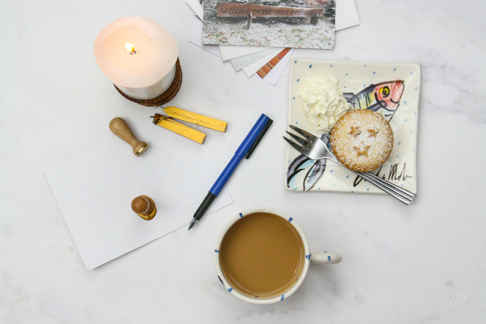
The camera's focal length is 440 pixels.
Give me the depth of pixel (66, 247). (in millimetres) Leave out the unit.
486

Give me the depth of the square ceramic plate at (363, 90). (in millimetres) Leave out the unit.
475

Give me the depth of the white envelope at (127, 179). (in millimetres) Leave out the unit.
480

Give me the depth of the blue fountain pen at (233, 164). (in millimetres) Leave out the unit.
475

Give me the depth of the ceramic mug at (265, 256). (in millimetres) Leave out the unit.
433

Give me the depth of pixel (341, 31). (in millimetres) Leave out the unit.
486

